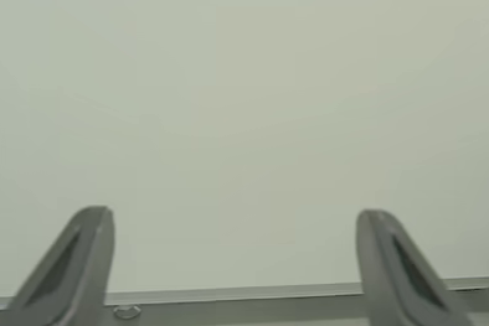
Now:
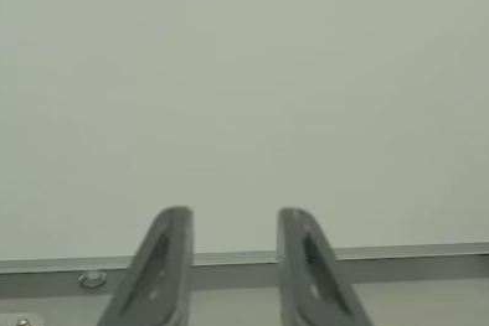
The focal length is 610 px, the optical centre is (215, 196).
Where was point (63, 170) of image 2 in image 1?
[35, 206]
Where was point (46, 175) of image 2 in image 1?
[17, 211]
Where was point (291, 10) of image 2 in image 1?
[266, 48]
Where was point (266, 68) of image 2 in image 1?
[241, 105]
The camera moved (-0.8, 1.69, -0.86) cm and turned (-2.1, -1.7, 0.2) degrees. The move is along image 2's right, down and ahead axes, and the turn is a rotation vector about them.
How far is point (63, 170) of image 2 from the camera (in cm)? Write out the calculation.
Same point in image 1: (35, 206)
Lens distortion: small
With the camera's turn undone = (35, 206) rotated by (2.1, 1.7, -0.2) degrees = (54, 184)
Shift in y = 184 - 170 = 14 px
Pixels from centre = 184 - 196 = -12 px
Depth = (focal length * move down - pixels from centre * move ahead) / shift = (610 * 1.69 - (-12) * (-0.86)) / 14 = (1030.9 - 10.32) / 14 = 1020.58 / 14 = 72.9 cm
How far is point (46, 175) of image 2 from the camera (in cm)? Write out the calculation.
Same point in image 1: (17, 211)
Lens distortion: small
With the camera's turn undone = (17, 211) rotated by (2.1, 1.7, -0.2) degrees = (37, 189)
Shift in y = 189 - 175 = 14 px
Pixels from centre = 189 - 196 = -7 px
Depth = (focal length * move down - pixels from centre * move ahead) / shift = (610 * 1.69 - (-7) * (-0.86)) / 14 = (1030.9 - 6.02) / 14 = 1024.88 / 14 = 73.2 cm
